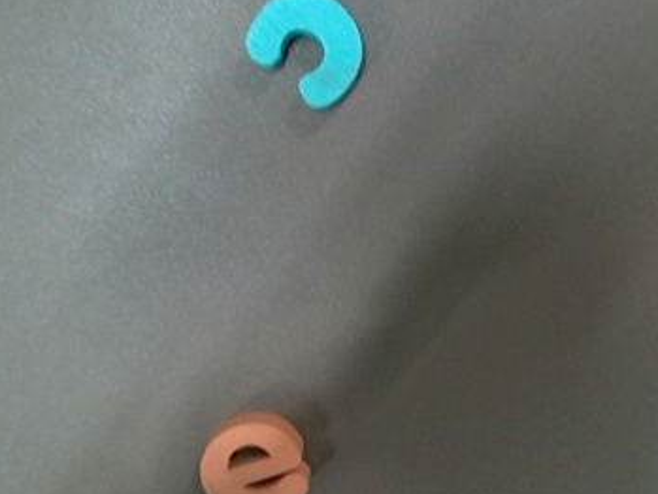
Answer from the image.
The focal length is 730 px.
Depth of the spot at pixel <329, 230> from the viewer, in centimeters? Approximately 17.9 centimeters
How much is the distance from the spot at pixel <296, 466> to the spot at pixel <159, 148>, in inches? Approximately 3.3 inches
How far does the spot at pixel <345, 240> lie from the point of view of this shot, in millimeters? Approximately 179 millimeters
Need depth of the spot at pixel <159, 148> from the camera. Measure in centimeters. Approximately 17.6 centimeters
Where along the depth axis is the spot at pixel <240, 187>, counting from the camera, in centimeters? Approximately 17.7 centimeters
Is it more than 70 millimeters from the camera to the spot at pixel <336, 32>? Yes
